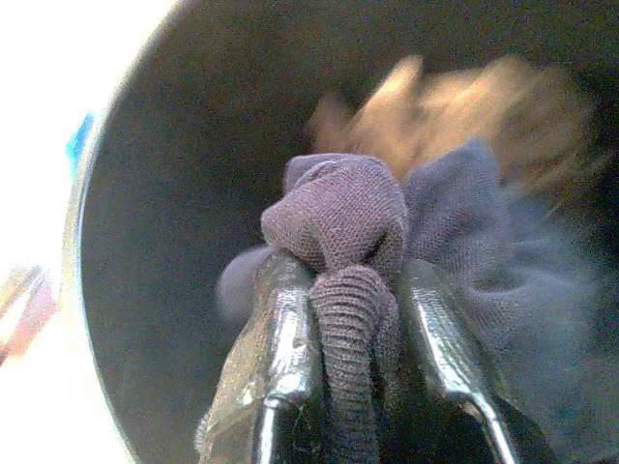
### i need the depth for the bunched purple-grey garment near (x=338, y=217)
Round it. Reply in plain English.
The bunched purple-grey garment near (x=338, y=217) has a depth from the camera of 3 in.

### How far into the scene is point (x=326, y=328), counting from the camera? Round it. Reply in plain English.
The camera's distance to point (x=326, y=328) comes out to 3 in.

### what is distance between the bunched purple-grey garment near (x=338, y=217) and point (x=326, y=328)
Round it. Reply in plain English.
The 3D distance between the bunched purple-grey garment near (x=338, y=217) and point (x=326, y=328) comes to 1 in.

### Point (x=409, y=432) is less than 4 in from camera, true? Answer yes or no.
Yes.

